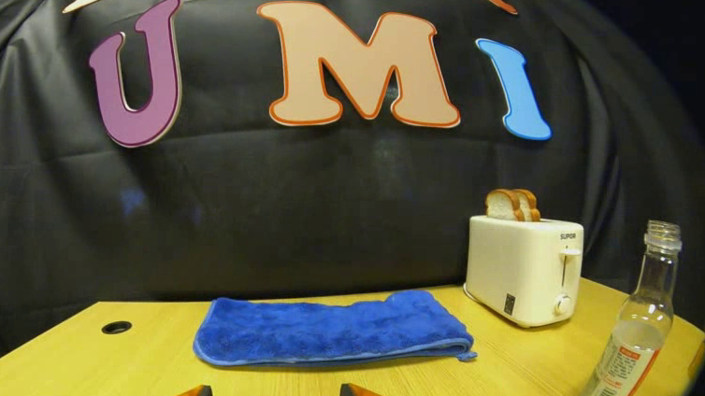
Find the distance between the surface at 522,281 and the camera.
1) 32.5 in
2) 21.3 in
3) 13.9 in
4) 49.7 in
3)
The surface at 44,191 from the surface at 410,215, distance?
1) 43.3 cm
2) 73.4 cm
2)
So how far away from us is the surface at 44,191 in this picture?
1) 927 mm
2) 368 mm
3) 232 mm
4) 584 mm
2)
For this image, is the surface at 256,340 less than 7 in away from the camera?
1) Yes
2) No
2)
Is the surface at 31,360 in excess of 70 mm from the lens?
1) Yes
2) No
1)
